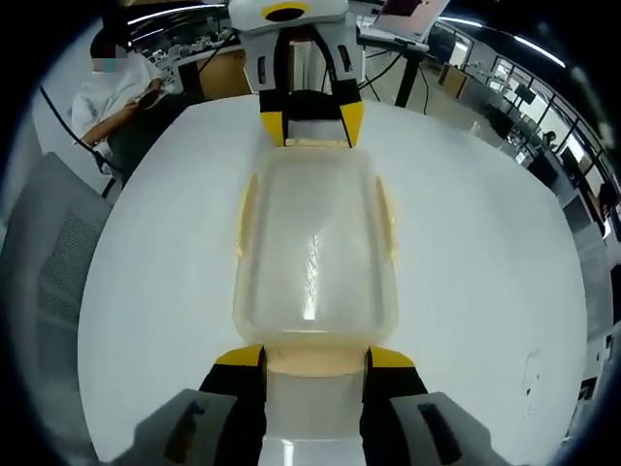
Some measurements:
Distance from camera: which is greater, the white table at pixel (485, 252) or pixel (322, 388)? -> The white table at pixel (485, 252).
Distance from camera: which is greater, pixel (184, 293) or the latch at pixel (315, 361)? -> Pixel (184, 293).
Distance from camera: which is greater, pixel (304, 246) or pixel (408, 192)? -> Pixel (408, 192).
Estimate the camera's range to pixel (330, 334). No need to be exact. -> 128 millimetres.
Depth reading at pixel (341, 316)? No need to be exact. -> 136 millimetres.
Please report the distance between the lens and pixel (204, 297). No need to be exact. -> 144 millimetres.
